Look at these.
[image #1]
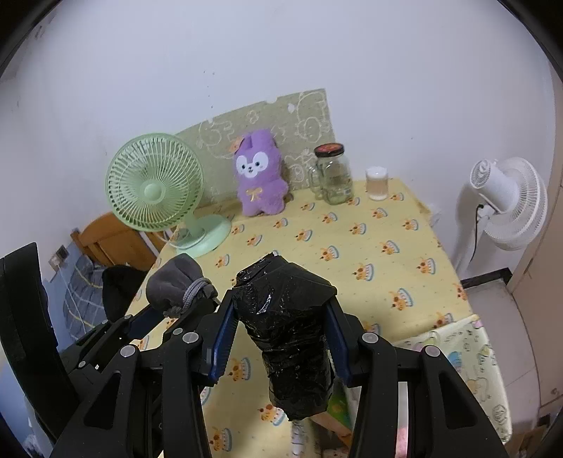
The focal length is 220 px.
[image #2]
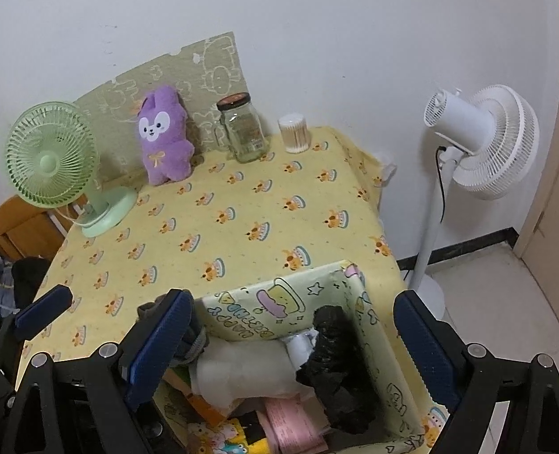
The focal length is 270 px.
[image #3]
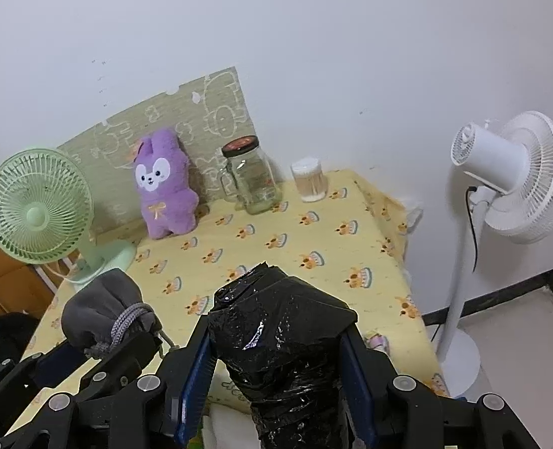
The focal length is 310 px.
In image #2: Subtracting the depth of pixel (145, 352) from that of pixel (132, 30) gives 369 mm.
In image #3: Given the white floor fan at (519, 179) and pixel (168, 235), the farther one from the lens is pixel (168, 235).
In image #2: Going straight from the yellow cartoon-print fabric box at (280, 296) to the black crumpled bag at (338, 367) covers 75 mm.
